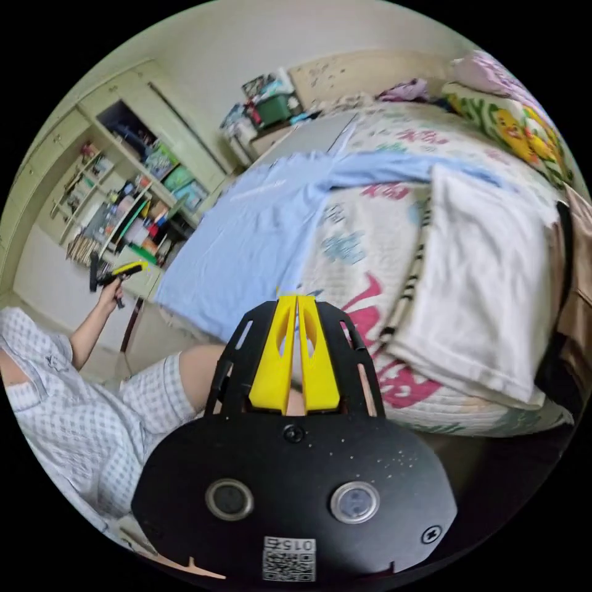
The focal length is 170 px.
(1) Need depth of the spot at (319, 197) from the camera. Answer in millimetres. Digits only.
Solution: 479
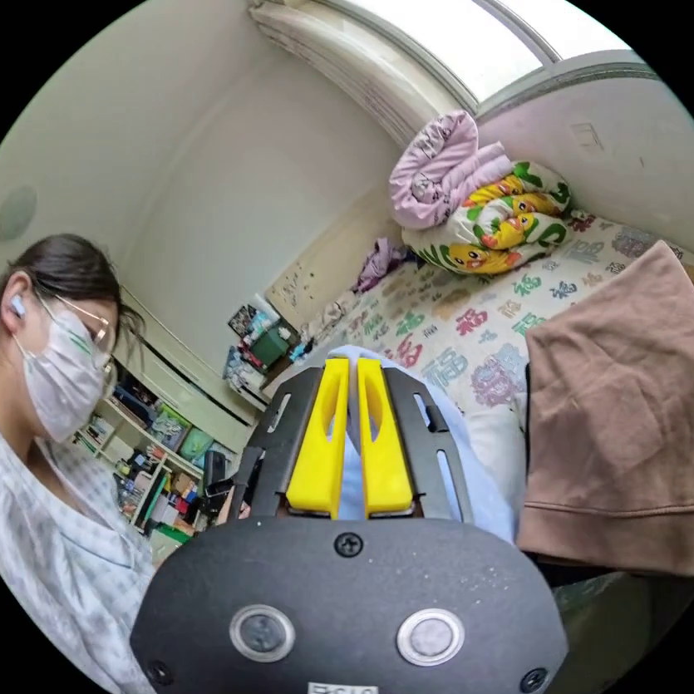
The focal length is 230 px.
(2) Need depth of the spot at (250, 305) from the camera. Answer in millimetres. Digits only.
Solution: 2983
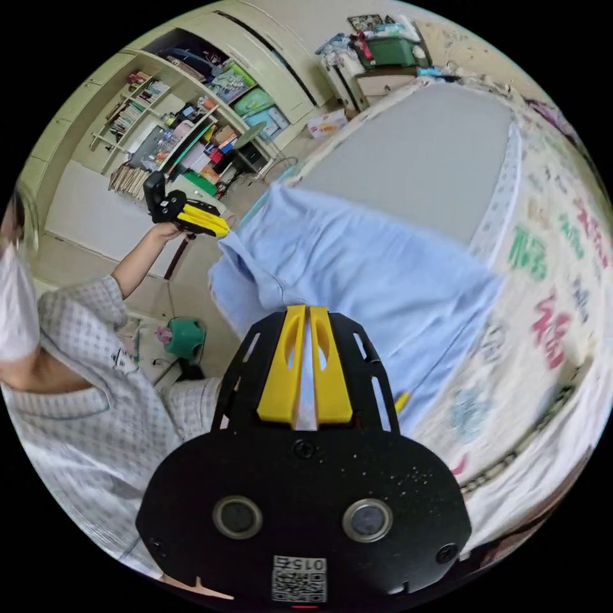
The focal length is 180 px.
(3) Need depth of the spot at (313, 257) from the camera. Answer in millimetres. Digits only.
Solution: 393
